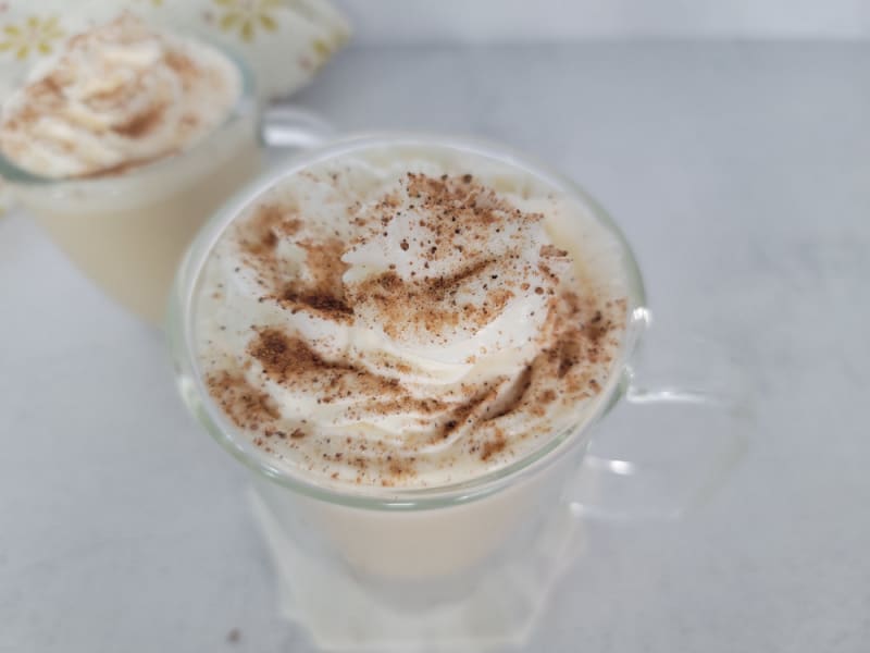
Along the viewing direction, how far away is the glass mug rim located at (392, 494)?
(A) 30 centimetres (B) 51 centimetres (C) 18 centimetres (D) 10 centimetres
Answer:
(C)
Could you check if the glass mug handle located at (667, 433) is closer to the camera than 49 centimetres?
(A) No (B) Yes
Answer:
(B)
What's the camera's distance to the spot at pixel (206, 366)?
(A) 11 centimetres (B) 6 centimetres (C) 35 centimetres (D) 19 centimetres
Answer:
(D)
15 centimetres: is the spot at pixel (234, 32) farther than that from the camera?
(A) No (B) Yes
Answer:
(B)
Is the spot at pixel (234, 542) farther from the camera than the spot at pixel (794, 321)?
(A) Yes (B) No
Answer:
(B)
